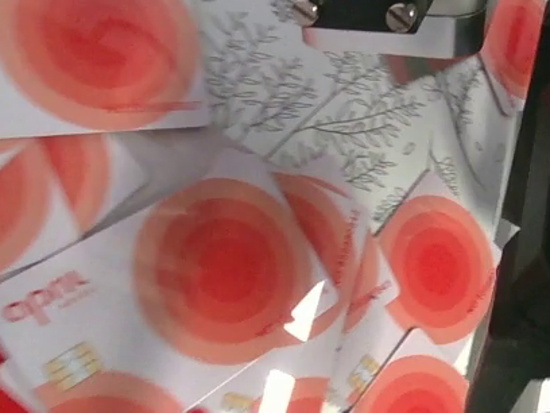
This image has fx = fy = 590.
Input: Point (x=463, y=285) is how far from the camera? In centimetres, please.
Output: 20.9
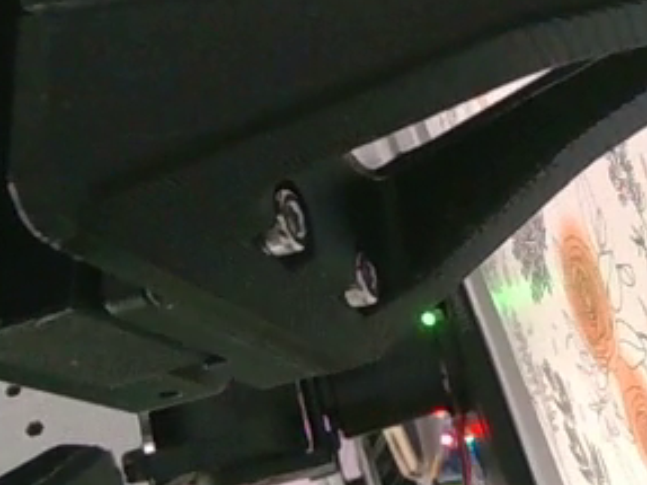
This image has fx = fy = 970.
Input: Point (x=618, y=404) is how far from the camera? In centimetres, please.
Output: 25.8
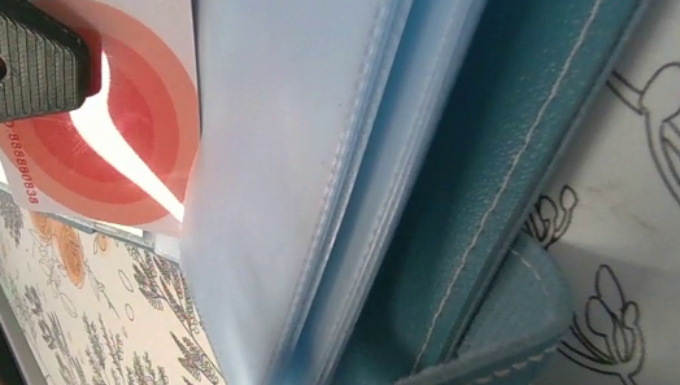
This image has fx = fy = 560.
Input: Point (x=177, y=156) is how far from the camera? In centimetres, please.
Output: 11.7
